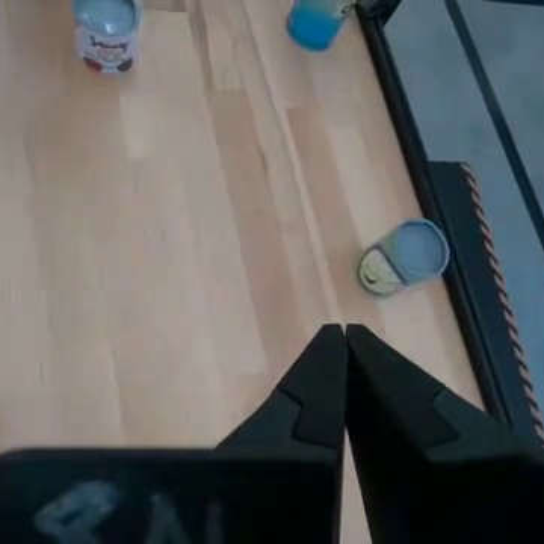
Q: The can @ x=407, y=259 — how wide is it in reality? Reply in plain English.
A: The true width of the can @ x=407, y=259 is 5.8 centimeters.
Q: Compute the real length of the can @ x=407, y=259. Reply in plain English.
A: At full length, the can @ x=407, y=259 measures close to 9.8 centimeters.
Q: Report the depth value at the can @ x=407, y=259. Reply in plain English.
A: The distance from the camera to the can @ x=407, y=259 is 48.3 centimeters.
